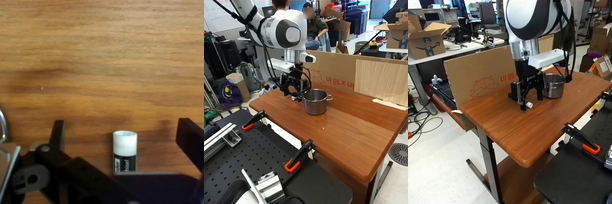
(1) Please report the distance between the lens and the marker at x=125, y=151. I need it in mm. Digits only.
Solution: 156
(2) Please report the distance between the lens and point x=5, y=81. I need it in mm. Digits only.
Solution: 152
(3) How far apart, point to point, are the marker at x=125, y=151 and the table at x=102, y=51 in mm? Digits only.
Solution: 77
(4) Estimate, in the real 3D scene, the distance from point x=95, y=98 to point x=30, y=96. I need it in mm. Digits only.
Solution: 50
(5) Find the distance between the table at x=102, y=51 and the camera. I need it in mm. Digits only.
Solution: 158
(6) Point x=29, y=58 is how far from the camera in mm? Digits only.
Solution: 152
(7) What's the range from the camera to point x=14, y=44 in mm? Digits only.
Solution: 149
